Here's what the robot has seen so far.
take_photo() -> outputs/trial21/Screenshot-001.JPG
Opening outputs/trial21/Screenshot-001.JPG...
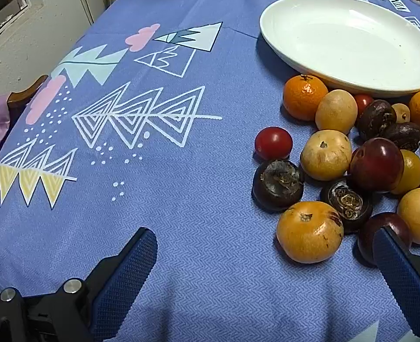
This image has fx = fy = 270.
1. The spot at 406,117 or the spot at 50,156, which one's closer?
The spot at 406,117
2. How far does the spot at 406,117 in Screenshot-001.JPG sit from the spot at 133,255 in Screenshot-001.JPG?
26.0 cm
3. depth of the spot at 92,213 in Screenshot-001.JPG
23.0 cm
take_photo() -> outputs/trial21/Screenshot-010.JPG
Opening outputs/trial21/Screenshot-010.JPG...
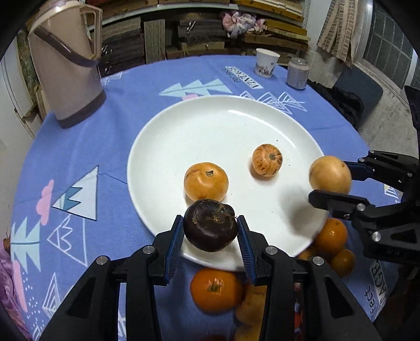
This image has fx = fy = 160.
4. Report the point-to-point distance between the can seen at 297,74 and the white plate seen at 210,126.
33.5 cm
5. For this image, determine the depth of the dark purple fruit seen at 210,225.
10.5 cm
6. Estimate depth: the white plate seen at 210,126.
24.3 cm
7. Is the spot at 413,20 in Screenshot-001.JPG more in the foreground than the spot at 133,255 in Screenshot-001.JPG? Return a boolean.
False
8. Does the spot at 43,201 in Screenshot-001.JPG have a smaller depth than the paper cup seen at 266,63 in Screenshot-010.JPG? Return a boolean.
True
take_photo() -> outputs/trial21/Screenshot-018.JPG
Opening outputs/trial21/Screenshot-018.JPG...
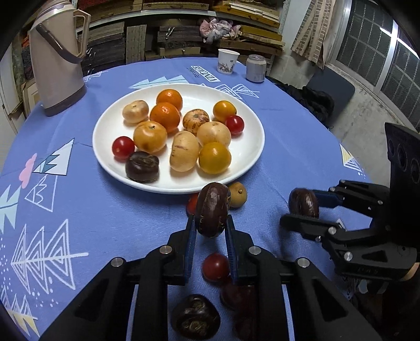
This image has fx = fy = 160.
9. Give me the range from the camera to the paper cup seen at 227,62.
42.6 cm
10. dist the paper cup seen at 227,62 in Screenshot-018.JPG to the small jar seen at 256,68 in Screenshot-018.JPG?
9.6 cm
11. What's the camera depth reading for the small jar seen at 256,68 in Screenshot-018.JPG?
40.7 cm
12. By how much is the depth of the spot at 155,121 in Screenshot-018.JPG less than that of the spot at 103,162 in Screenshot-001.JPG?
5.9 cm
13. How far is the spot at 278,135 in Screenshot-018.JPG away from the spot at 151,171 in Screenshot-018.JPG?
24.1 cm
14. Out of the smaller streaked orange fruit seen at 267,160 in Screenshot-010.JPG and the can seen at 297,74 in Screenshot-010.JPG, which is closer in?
The smaller streaked orange fruit
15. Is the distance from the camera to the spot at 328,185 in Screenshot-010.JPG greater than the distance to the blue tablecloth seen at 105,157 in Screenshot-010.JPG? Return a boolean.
False
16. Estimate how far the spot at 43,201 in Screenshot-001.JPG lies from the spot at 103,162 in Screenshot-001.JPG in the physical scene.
8.2 cm
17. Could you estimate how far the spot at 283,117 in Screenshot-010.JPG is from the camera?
23.5 cm
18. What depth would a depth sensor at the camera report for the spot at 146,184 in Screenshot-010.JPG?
16.9 cm
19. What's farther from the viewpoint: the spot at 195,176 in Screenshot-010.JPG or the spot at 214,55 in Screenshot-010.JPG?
The spot at 214,55 in Screenshot-010.JPG
